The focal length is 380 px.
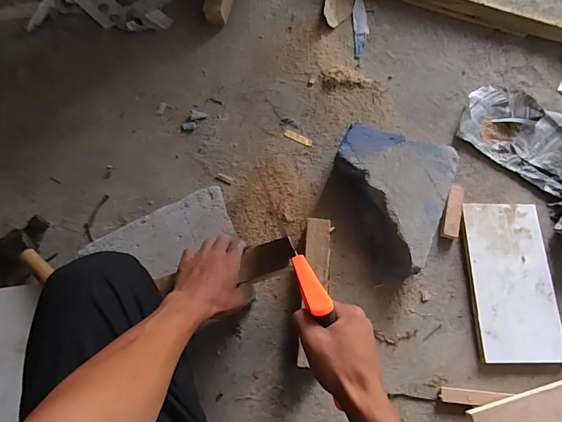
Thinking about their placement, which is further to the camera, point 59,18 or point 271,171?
point 59,18

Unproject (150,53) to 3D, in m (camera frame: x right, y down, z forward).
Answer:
(-0.273, -0.332, 0.821)

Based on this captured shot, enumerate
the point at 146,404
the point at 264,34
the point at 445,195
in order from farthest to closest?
the point at 264,34 → the point at 445,195 → the point at 146,404

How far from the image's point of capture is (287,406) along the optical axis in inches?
24.02

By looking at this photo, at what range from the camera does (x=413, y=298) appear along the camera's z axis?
2.167 ft

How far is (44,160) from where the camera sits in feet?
2.461

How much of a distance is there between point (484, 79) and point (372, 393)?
72.3cm

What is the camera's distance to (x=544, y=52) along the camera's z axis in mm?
818

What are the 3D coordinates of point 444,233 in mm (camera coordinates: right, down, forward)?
(295, 41, 684)

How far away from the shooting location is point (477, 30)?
831 mm

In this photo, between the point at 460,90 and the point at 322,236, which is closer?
the point at 322,236

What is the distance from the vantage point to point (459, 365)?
62.5 cm

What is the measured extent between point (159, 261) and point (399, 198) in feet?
1.320

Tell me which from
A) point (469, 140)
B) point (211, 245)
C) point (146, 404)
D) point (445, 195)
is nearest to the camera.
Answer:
point (146, 404)

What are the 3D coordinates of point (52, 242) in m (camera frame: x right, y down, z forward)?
(-0.401, 0.055, 0.689)

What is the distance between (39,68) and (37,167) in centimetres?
22.3

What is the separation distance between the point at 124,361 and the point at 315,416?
41.3cm

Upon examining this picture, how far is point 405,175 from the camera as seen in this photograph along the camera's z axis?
0.653 meters

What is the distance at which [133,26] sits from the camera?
0.839 m

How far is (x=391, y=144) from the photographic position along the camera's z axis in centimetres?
67.2

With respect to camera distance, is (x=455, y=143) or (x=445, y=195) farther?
(x=455, y=143)

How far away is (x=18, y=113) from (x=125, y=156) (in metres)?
0.232

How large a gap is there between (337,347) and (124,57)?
74.8 cm
